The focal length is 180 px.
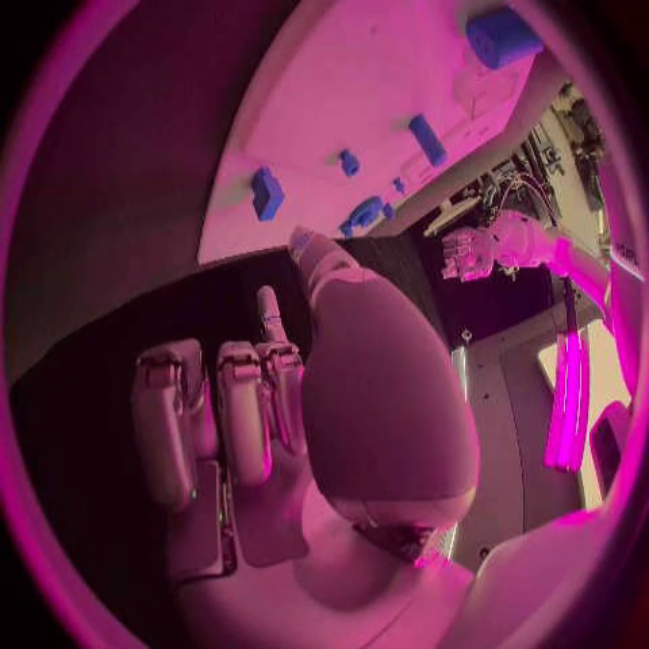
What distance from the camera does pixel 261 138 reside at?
0.236 ft

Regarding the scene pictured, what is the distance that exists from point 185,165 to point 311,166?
0.084 metres

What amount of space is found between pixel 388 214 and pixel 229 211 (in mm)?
290

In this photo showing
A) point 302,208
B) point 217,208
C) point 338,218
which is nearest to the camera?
point 217,208

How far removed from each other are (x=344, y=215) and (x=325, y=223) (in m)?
0.034

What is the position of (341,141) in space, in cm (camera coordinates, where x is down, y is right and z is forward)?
(-10.2, 1.5, 10.1)

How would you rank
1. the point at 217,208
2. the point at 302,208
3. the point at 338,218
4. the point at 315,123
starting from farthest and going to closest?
the point at 338,218
the point at 302,208
the point at 217,208
the point at 315,123

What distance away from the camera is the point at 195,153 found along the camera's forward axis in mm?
70

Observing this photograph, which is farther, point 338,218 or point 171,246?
point 338,218

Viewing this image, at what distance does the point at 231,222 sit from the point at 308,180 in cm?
7.4

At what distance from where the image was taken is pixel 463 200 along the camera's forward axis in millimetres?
1132

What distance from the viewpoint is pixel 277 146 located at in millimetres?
82

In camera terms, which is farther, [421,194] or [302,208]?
[421,194]

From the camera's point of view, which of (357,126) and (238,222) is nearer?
(357,126)

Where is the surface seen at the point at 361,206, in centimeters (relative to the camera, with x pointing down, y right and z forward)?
(-14.3, 6.3, 24.9)

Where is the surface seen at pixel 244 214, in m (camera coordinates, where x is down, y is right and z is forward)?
(-0.076, -0.065, 0.137)

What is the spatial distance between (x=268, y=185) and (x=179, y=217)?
6.8 cm

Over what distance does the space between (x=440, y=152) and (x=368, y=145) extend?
59mm

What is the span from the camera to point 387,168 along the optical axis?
0.186 metres

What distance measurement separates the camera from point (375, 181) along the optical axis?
20.5 centimetres

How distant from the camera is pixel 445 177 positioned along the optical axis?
1.005 ft

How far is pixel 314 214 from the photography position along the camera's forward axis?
209mm

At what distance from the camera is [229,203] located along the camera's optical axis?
0.380 ft
